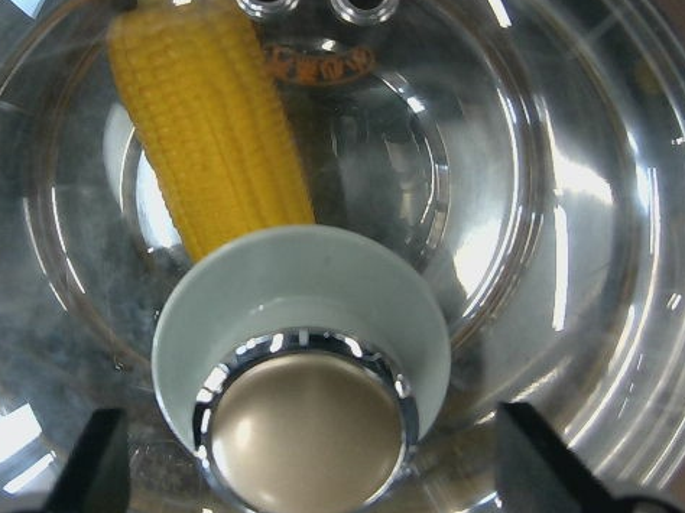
Looking at this frame, should the TCP go left to align with the corn at (204, 135)?
A. Yes B. No
=> A
how far sideways is the lid at (515, 192) from the tool tip
A. 8.8 centimetres right B. 8.8 centimetres left
=> A
In the tool frame, where vertically is the lid at (515, 192) compared with the gripper's line of pointing?
A. 4.3 centimetres up B. 4.3 centimetres down
=> A
